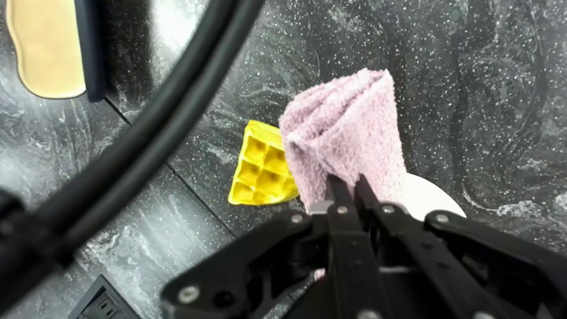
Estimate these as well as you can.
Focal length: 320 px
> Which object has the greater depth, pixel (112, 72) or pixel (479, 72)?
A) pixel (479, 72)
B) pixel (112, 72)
B
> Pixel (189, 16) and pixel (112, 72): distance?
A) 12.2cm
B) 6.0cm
A
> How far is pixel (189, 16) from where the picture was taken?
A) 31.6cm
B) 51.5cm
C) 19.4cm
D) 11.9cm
A
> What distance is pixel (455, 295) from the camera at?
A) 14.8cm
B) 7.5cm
B
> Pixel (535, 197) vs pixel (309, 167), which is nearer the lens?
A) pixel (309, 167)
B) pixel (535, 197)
A
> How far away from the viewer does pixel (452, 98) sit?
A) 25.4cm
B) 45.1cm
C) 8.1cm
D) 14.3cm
A
